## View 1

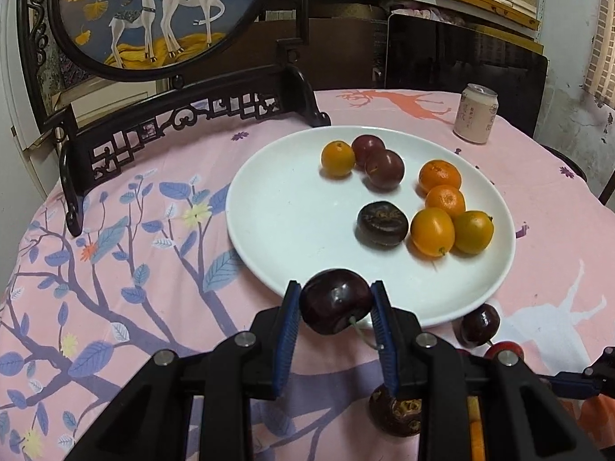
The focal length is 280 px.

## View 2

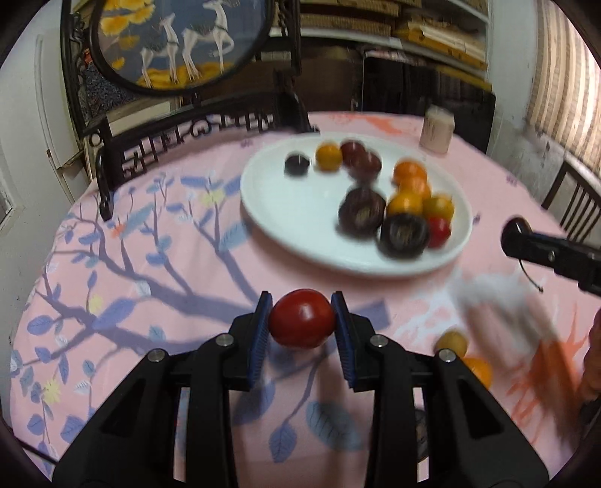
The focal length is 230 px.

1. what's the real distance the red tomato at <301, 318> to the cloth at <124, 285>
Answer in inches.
7.3 inches
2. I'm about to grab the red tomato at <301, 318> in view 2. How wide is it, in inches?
1.2 inches
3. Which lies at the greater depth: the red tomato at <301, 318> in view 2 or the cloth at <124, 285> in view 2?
the cloth
